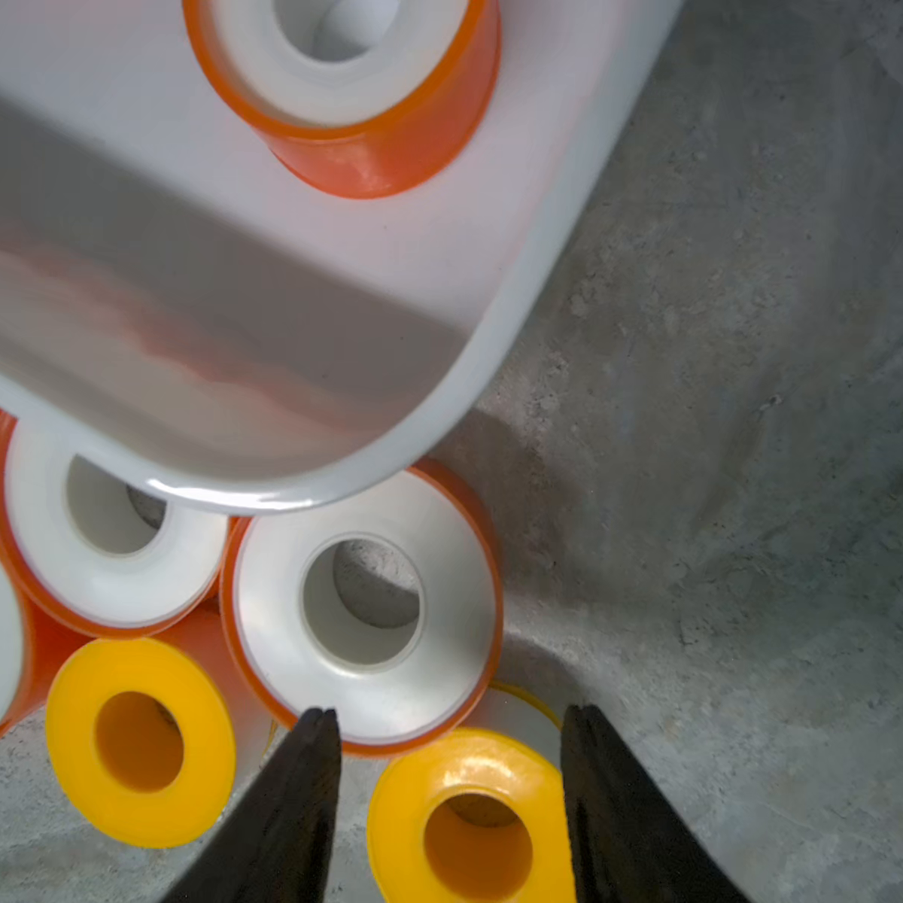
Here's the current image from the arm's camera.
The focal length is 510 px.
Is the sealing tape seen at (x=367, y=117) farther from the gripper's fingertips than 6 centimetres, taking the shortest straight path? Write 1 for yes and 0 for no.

1

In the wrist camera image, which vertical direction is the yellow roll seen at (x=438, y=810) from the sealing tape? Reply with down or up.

down

